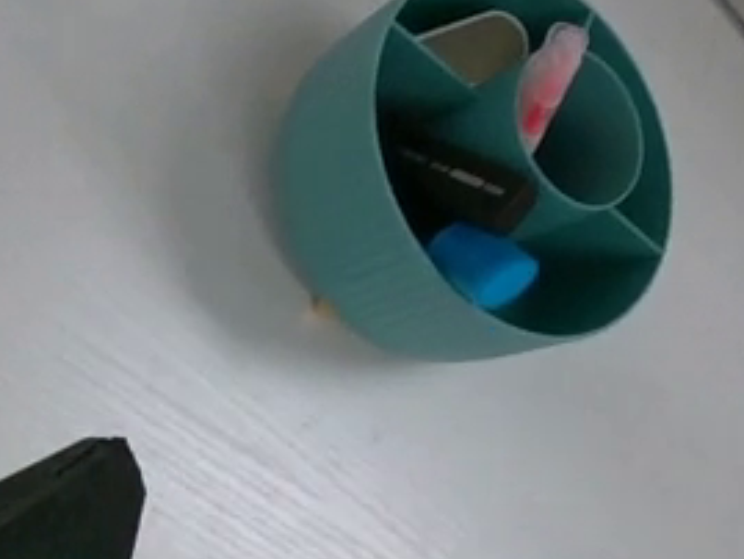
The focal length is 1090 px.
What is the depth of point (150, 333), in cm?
40.1
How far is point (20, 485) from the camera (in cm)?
12.1
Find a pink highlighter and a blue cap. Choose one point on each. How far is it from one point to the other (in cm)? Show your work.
Pink highlighter: pixel (546, 76), depth ≈ 36.1 cm
Blue cap: pixel (485, 264), depth ≈ 36.5 cm
Offset across the image ≈ 6.6 cm
Depth offset = 36.5 - 36.1 = 0.4 cm
Total distance = √(offset across the image² + depth offset²) = √(6.6² + 0.4²) = 6.6 cm
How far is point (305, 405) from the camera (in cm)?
43.7
